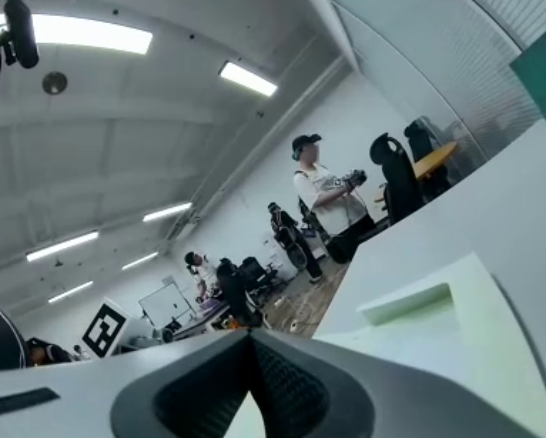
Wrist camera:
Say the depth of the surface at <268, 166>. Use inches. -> 203.2 inches
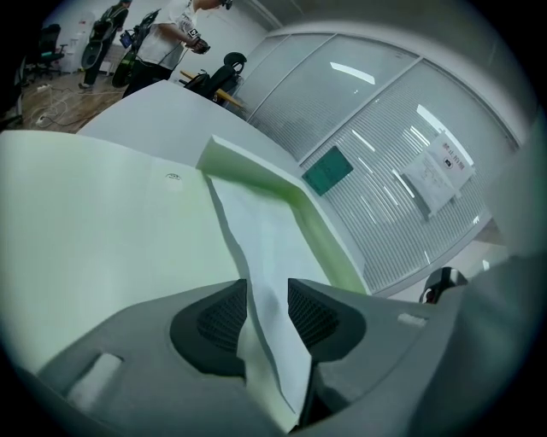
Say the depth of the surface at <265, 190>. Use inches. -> 9.7 inches
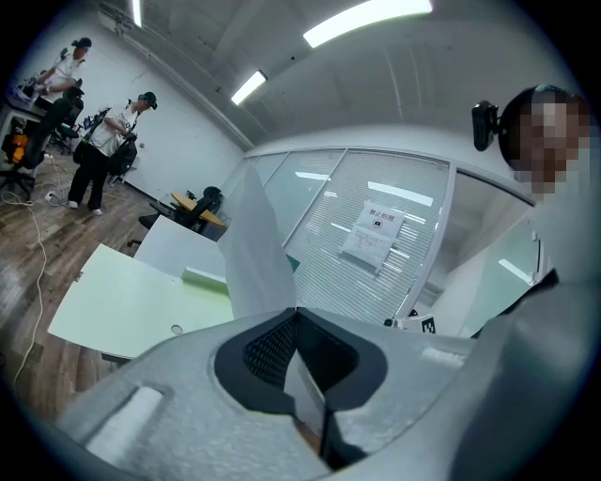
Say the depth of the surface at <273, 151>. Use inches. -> 106.2 inches
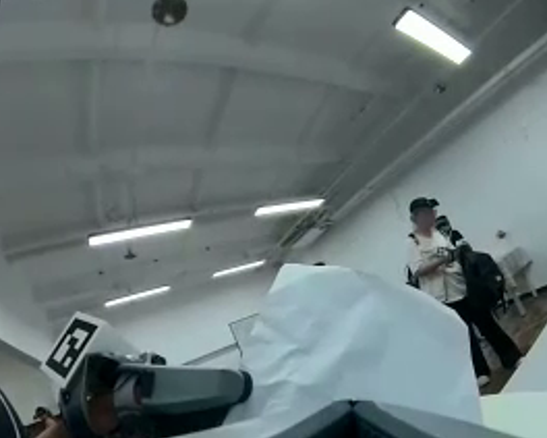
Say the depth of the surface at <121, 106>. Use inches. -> 139.4 inches
